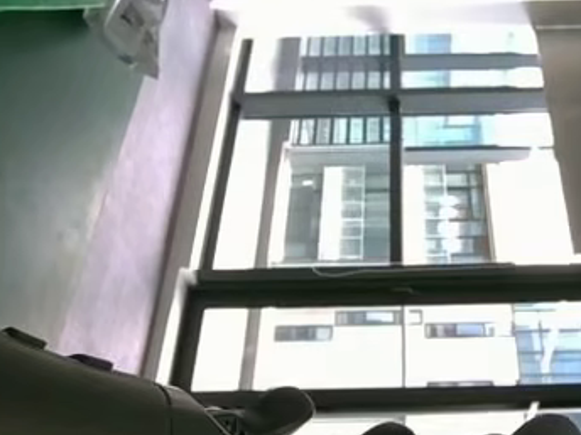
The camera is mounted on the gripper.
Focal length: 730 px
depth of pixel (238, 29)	4.83 m.
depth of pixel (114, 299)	3.10 m.
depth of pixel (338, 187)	4.41 m.
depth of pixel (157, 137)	3.70 m.
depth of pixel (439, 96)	4.70 m.
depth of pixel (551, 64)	4.44 m.
